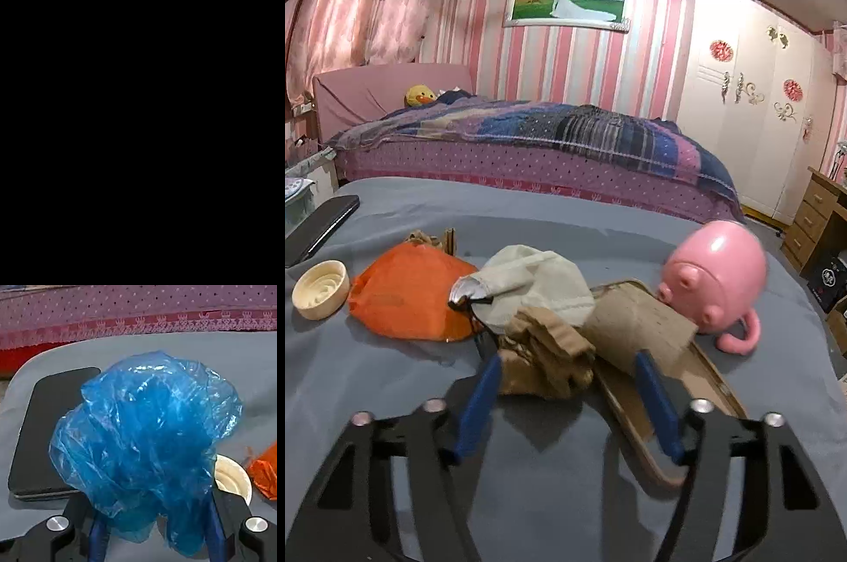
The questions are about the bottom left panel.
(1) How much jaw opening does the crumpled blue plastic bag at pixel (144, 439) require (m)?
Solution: 0.052 m wide.
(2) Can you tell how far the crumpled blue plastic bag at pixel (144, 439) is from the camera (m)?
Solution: Somewhere near 0.080 m.
